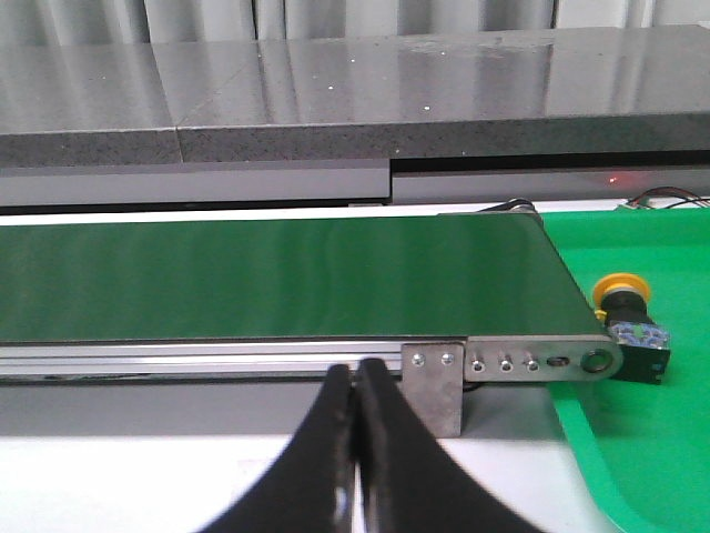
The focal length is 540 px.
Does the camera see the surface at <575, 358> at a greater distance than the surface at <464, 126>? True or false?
false
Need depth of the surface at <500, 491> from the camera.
292 mm
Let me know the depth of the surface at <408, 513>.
63 mm
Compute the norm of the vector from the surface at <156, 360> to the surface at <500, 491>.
201 mm
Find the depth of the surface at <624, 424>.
323 mm
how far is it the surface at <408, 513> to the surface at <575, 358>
254 mm
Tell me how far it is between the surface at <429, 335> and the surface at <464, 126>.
324 mm
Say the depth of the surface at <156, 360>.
309 mm
